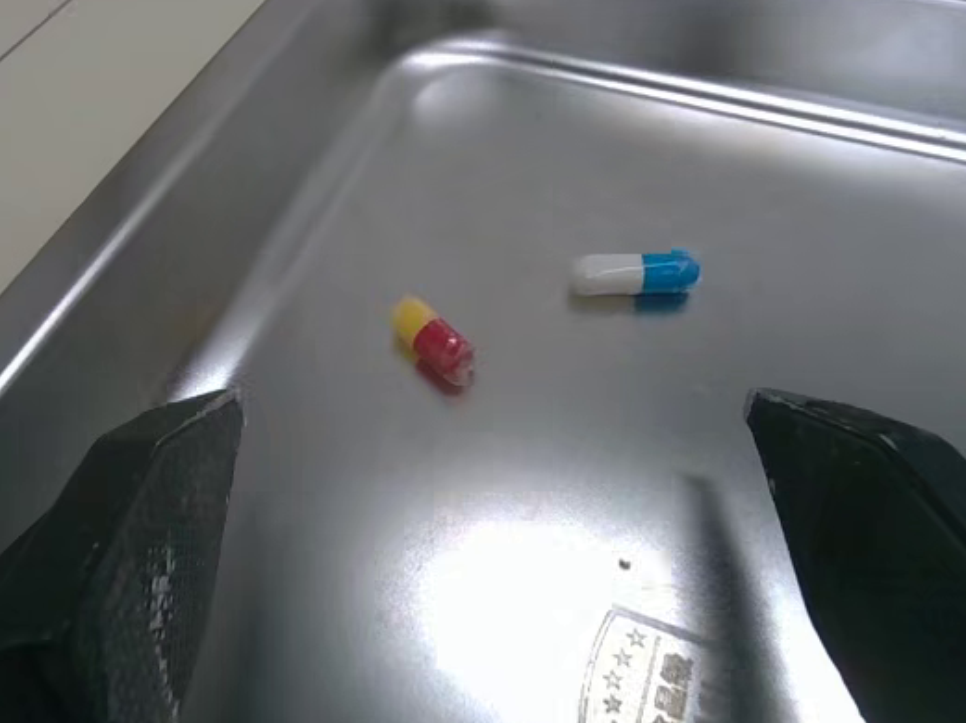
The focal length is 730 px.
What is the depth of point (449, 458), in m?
0.120
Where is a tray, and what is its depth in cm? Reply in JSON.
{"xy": [473, 102], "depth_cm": 17.1}
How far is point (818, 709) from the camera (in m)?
0.098
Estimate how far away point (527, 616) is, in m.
0.106
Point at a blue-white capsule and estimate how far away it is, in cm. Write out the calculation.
Position in the image: (601, 273)
Edges: (571, 271), (699, 271)
Size in the image = 699 - 571 = 128 px
Actual size ~ 2.3 cm
Distance from the camera = focal length * actual size / size in the image = 730 * 2.3 / 128 = 13.1 cm
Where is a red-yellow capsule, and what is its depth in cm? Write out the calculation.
Position in the image: (444, 351)
Edges: (395, 307), (471, 375)
Size in the image = sqrt((471 - 395)**2 + (375 - 307)**2) = 102 px
Actual size ~ 1.8 cm
Distance from the camera = focal length * actual size / size in the image = 730 * 1.8 / 102 = 12.9 cm
